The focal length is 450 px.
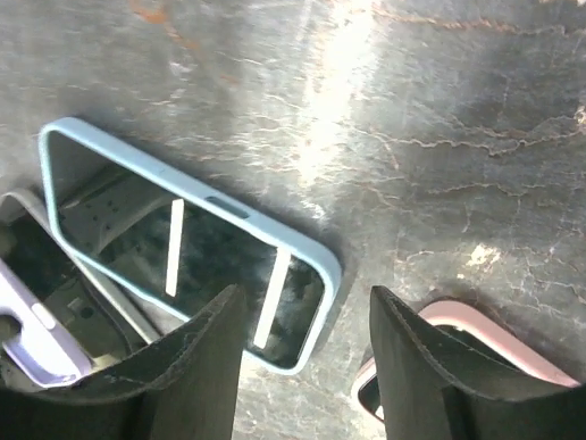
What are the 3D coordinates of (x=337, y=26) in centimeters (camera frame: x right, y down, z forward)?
(1.4, -6.0, 13.9)

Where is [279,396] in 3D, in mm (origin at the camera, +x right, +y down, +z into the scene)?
(-7, 95, 238)

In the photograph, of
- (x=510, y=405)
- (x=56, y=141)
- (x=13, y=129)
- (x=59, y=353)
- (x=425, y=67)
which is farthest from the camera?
(x=59, y=353)

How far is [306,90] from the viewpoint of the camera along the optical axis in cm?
15.3

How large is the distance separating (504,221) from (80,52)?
0.590 feet

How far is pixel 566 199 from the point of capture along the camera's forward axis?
0.130m

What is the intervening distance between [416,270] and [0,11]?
0.208 m

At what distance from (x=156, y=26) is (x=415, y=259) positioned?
12.9 cm

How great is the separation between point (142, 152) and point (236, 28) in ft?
0.234

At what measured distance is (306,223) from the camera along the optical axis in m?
0.178

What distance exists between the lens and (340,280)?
0.591 ft

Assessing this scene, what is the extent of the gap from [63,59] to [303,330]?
0.156 metres

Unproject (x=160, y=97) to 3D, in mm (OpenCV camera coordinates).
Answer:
(-53, -49, 182)

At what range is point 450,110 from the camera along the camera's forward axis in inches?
5.30

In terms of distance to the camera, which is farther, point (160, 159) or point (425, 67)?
point (160, 159)

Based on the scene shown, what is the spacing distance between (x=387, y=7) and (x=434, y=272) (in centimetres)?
9.1

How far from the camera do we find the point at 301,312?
7.24 inches

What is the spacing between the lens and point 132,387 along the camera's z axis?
0.234ft

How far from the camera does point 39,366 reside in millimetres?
341

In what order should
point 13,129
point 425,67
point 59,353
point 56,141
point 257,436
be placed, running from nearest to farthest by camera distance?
point 425,67, point 56,141, point 13,129, point 257,436, point 59,353

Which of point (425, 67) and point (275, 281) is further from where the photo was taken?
point (275, 281)

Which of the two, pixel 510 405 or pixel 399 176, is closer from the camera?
pixel 510 405

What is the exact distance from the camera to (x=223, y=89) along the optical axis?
0.168 m
